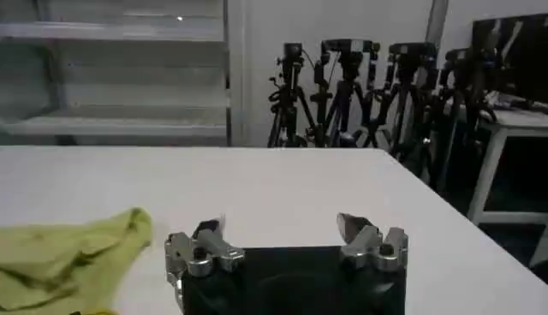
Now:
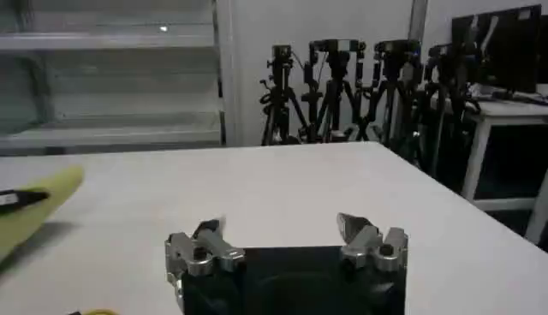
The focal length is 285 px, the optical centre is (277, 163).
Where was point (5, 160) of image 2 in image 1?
[11, 148]
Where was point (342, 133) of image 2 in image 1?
[351, 136]
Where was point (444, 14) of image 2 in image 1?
[466, 17]
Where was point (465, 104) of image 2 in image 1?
[480, 112]
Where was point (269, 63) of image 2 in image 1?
[279, 61]
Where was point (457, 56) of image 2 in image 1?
[475, 62]
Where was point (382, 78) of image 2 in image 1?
[395, 81]
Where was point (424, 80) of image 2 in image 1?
[438, 85]
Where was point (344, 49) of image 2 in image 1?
[357, 49]
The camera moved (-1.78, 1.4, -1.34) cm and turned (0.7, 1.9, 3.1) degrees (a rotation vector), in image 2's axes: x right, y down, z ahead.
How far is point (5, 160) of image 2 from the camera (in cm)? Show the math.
In image 1: (11, 148)
Lens distortion: small
With the camera's turn undone = (11, 148) rotated by (-0.7, -1.9, -3.1) degrees = (-8, 166)
Shift in x = -8 − 5 = -13 px
Pixels from centre = -8 − 277 = -285 px
Depth = (focal length × move right − pixels from centre × move ahead) / shift = (285 × (-1.78) − (-285) × (-1.34)) / (-13) = (-507.3 − 381.9) / (-13) = -889.2 / (-13) = 68.4 cm
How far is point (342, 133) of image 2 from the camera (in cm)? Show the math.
In image 1: (351, 136)
Lens distortion: small
With the camera's turn undone = (351, 136) rotated by (-0.7, -1.9, -3.1) degrees = (339, 136)
Shift in x = 339 − 342 = -3 px, too small to triangulate
Depth by eye ≈ 138.5 cm
